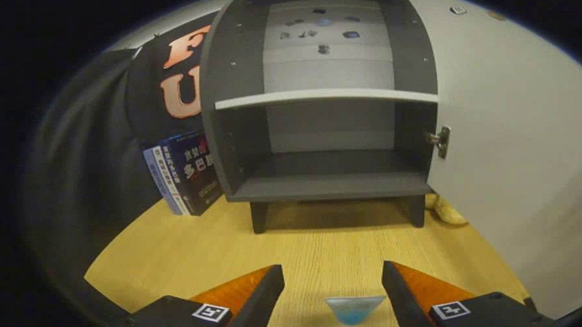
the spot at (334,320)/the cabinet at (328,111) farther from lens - The cabinet at (328,111)
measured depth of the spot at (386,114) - 463 mm
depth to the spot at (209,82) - 272 mm
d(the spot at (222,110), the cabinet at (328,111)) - 280 mm
